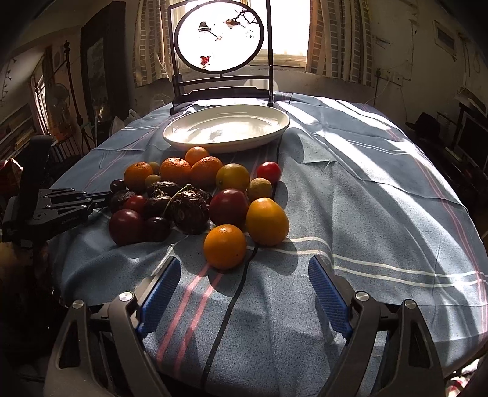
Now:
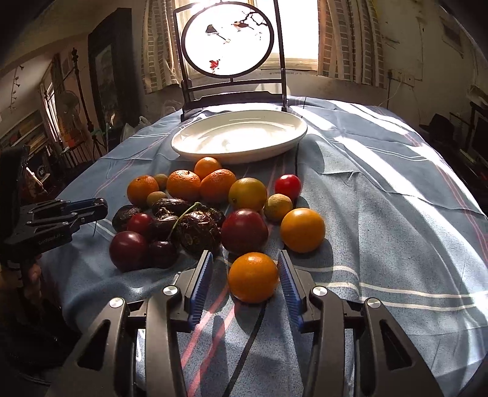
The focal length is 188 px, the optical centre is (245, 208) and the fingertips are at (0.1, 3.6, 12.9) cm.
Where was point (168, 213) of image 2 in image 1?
[162, 193]
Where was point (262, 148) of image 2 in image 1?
[247, 139]
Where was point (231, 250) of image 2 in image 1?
[217, 224]
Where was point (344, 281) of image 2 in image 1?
[316, 249]
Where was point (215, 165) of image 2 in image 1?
[204, 154]
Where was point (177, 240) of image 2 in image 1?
[170, 217]
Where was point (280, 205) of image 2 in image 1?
[261, 186]
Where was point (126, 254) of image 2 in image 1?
[125, 229]
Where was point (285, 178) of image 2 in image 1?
[266, 165]
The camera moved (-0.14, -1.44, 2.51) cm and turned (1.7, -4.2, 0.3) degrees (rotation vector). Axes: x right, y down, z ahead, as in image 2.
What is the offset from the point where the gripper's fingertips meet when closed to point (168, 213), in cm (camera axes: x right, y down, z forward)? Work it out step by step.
Match in image 1: (162, 193)
Lens distortion: small
Without the rotation = (162, 193) rotated by (-1.7, 4.2, -0.3) degrees = (178, 199)
Disparity in y = 199 - 213 = -14 px
Pixels from centre = 199 - 208 = -9 px
Depth = (focal length * move down - pixels from centre * move ahead) / disparity = (188 * (-1.44) - (-9) * 2.51) / (-14) = (-270.72 - (-22.59)) / (-14) = -248.13 / (-14) = 17.7 cm
Right of the camera ≈ -7.7 cm
Down from the camera ≈ 0.5 cm
Offset = (right, down, depth) - fingertips = (-7.7, 0.5, 17.7) - (0.1, 3.6, 12.9) = (-7.8, -3.1, 4.8) cm
Would the fingertips close on that exact spot? no
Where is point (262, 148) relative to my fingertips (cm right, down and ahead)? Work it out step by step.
Match in image 1: (247, 139)
Lens distortion: small
Without the rotation = (247, 139) rotated by (-1.7, 4.2, -0.3) degrees = (260, 145)
Disparity in y = 145 - 148 = -3 px, too small to triangulate
Estimated depth ≈ 23.9 cm
Right of the camera ≈ 2.3 cm
Down from the camera ≈ -7.8 cm
Offset = (right, down, depth) - fingertips = (2.3, -7.8, 23.9) - (0.1, 3.6, 12.9) = (2.2, -11.4, 11.0) cm
Would the fingertips close on that exact spot? no
